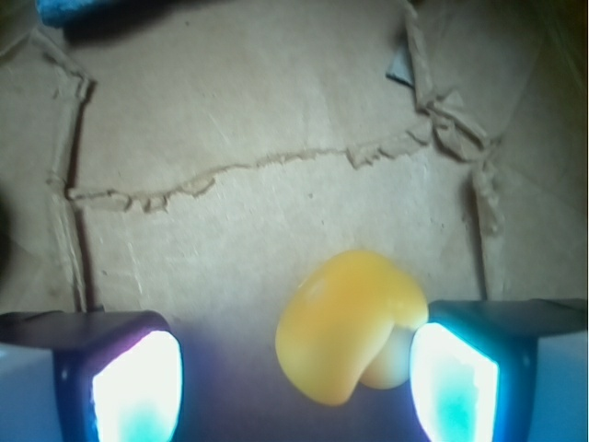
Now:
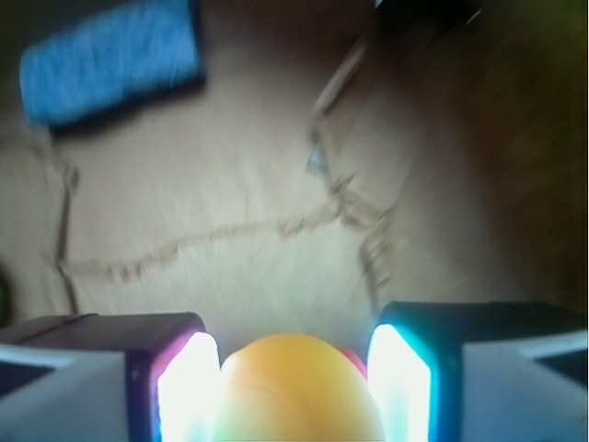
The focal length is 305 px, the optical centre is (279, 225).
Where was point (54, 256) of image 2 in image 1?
[63, 183]
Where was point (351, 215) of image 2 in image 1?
[445, 143]
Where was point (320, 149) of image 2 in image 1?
[404, 56]
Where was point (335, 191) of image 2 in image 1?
[424, 112]
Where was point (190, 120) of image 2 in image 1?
[234, 18]
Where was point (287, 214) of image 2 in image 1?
[359, 138]
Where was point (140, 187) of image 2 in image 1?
[169, 101]
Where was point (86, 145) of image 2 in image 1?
[106, 51]
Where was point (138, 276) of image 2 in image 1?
[165, 212]
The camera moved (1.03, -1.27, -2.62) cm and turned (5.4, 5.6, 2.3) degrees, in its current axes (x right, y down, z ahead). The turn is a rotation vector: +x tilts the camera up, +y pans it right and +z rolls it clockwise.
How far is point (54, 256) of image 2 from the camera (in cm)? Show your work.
Same point in image 1: (63, 183)
Lens distortion: too large to triangulate
Depth by eye ≈ 10.7 cm
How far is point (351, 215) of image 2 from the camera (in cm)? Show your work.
Same point in image 1: (445, 143)
Lens distortion: small
Without the rotation = (445, 143) rotated by (-5.4, -5.6, -2.3) degrees = (403, 171)
Disparity in x = 403 − 351 = 52 px
Pixels from centre = 403 − 279 = 124 px
Depth = (focal length × move right − pixels from centre × move ahead) ÷ disparity = (305 × 1.03 − 124 × (-2.62)) ÷ 52 = (314.15 − (-324.88)) ÷ 52 = 639.03 ÷ 52 = 12.3 cm
